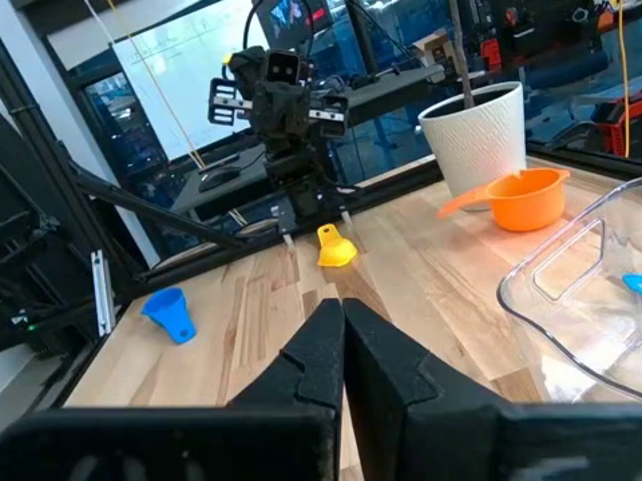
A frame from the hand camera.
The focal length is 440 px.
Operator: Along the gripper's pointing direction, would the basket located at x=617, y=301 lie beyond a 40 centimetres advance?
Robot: no
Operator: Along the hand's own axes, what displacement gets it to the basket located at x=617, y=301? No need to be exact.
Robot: 0.24 metres right, 0.11 metres down, 0.21 metres forward
